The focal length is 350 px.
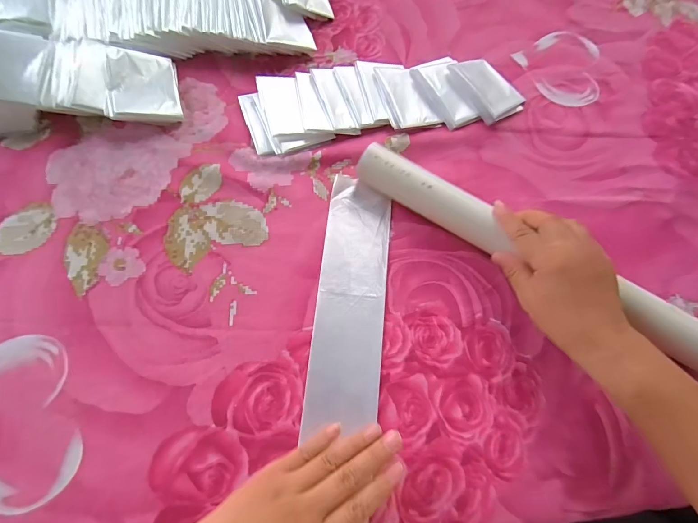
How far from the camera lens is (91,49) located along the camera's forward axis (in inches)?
14.40

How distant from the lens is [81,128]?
372 mm

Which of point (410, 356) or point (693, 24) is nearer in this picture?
point (410, 356)

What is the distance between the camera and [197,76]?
0.40m

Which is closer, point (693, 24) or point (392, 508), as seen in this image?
point (392, 508)

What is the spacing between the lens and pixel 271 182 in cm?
36.4

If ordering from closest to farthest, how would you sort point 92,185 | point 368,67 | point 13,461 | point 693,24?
point 13,461 → point 92,185 → point 368,67 → point 693,24

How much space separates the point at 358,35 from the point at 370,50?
0.096 feet

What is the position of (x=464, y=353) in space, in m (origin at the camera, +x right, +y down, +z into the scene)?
(0.104, 0.083, 0.312)

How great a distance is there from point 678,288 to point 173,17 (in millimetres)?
601

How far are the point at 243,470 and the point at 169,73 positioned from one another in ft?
1.33

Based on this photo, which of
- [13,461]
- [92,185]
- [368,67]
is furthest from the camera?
[368,67]

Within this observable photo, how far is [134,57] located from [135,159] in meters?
0.11

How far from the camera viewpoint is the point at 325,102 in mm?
388

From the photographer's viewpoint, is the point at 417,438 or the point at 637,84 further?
the point at 637,84

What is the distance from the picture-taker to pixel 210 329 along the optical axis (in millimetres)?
308

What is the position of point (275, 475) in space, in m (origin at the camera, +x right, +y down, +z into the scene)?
(-0.052, 0.152, 0.247)

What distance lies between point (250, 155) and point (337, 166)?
0.09 meters

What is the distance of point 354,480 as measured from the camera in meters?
0.24

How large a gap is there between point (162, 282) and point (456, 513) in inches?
12.42

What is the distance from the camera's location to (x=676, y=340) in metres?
0.30

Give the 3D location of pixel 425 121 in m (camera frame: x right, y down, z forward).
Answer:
(0.086, -0.157, 0.390)

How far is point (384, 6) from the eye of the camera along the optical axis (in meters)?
0.47
